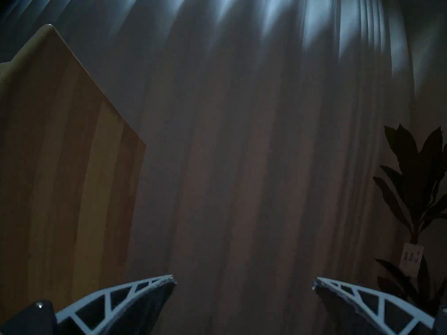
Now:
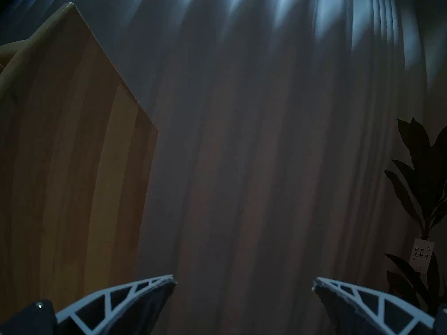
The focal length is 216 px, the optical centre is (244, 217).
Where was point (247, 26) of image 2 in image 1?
[235, 36]
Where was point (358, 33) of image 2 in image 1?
[345, 42]
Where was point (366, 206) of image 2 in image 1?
[355, 212]
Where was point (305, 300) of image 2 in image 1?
[298, 308]
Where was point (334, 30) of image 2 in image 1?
[321, 40]
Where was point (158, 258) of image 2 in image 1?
[148, 269]
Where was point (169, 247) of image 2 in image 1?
[159, 258]
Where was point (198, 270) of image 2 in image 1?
[190, 280]
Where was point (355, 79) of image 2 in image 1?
[342, 88]
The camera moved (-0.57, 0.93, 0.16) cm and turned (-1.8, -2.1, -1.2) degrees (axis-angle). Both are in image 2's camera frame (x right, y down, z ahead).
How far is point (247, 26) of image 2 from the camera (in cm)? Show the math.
In image 1: (235, 36)
Lens distortion: too large to triangulate
Estimated depth ≈ 92.5 cm
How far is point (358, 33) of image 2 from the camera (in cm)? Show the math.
In image 1: (345, 42)
Lens distortion: too large to triangulate
Estimated depth ≈ 97.0 cm
